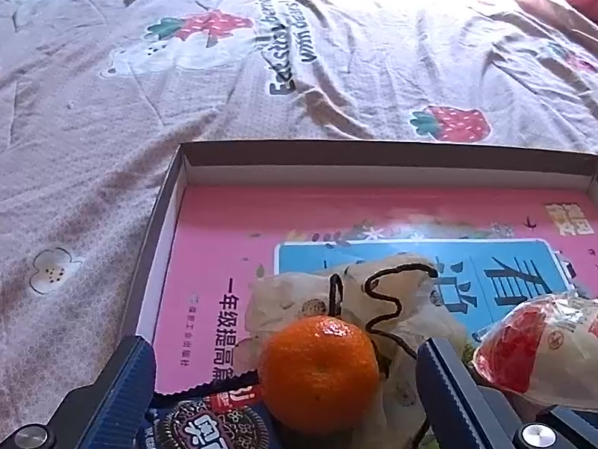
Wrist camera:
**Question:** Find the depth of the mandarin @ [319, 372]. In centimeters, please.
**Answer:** I'd estimate 13.8 cm.

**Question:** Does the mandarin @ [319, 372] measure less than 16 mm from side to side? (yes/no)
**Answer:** No

